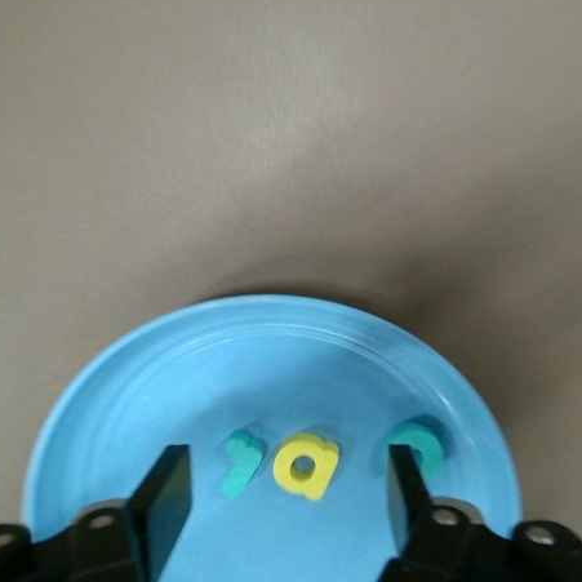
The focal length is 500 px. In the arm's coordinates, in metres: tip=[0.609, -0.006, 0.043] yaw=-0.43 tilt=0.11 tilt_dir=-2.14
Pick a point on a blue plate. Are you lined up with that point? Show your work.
Blue plate: pixel (150, 376)
Where the gripper would land: (297, 401)
Gap right in the image ≈ -0.060 m
Gap up in the image ≈ 0.014 m
Image right, in the arm's axes = (cos(yaw), sin(yaw)) = (cos(-0.43), sin(-0.43)) = (0.909, -0.417)
Image up, in the arm's axes = (-sin(yaw), cos(yaw)) = (0.417, 0.909)
Move = gap right × image right + gap up × image up = -0.060 × (0.909, -0.417) + 0.014 × (0.417, 0.909) = (-0.049, 0.038) m
New position = tip + move = (0.609, -0.006) + (-0.049, 0.038) = (0.560, 0.032) m
Distance to move = √((-0.049)² + 0.038²) = 0.062 m
Lined up (within 0.02 m)? 0.062 ≥ 0.02, so no
